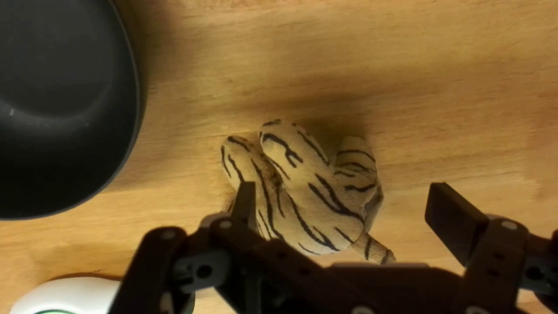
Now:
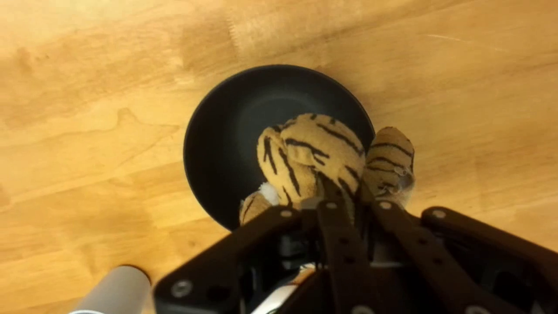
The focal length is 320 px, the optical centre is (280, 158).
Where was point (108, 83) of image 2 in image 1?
out of view
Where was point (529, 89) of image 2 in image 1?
[425, 17]
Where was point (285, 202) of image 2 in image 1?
moved
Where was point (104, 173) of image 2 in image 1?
out of view
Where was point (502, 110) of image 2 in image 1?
[385, 46]
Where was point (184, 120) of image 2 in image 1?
out of view
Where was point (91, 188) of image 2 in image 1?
out of view
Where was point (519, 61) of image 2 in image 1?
out of view
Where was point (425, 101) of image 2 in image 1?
[272, 13]
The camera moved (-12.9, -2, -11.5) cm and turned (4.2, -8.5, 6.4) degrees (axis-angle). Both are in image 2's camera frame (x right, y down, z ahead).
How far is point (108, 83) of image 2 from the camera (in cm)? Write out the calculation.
In image 1: out of view, so can't triangulate
Depth by eye ≈ 32.6 cm
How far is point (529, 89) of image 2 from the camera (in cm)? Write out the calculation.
In image 1: (425, 17)
Lens distortion: small
Corrected for the turn = (425, 17) rotated by (-4.2, 8.5, -6.4) degrees = (464, 16)
Shift in y = 16 - 89 = -73 px
Pixels from centre = 16 - 158 = -142 px
Depth = (focal length × move down - pixels from centre × move ahead) / shift = (320 × (-2) - (-142) × (-11.5)) / (-73) = (-640 - 1633) / (-73) = -2273 / (-73) = 31.1 cm
